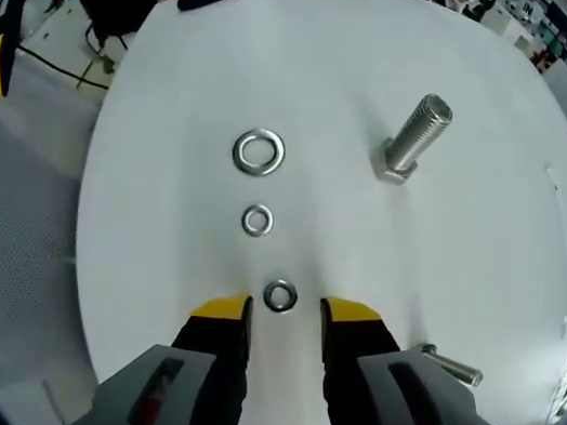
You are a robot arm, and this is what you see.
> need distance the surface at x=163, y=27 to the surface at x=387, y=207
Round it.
35 cm
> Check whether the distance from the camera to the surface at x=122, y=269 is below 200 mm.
yes
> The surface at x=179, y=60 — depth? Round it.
18 cm
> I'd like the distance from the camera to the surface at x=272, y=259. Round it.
13 cm
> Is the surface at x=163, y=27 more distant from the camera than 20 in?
no
